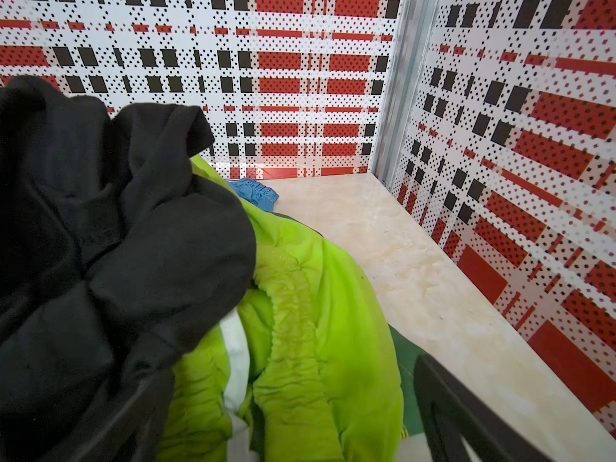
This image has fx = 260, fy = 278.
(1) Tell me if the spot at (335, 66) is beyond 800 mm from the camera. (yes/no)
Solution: No
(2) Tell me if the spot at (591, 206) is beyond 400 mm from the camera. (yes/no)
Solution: No
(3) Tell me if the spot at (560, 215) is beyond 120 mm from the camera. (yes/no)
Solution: Yes
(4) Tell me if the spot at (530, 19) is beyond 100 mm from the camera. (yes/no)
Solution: Yes
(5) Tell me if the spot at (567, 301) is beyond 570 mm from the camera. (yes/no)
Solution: No
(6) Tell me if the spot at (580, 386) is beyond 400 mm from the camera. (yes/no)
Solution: No
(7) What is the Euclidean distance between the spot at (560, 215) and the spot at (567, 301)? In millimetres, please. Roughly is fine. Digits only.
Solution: 76
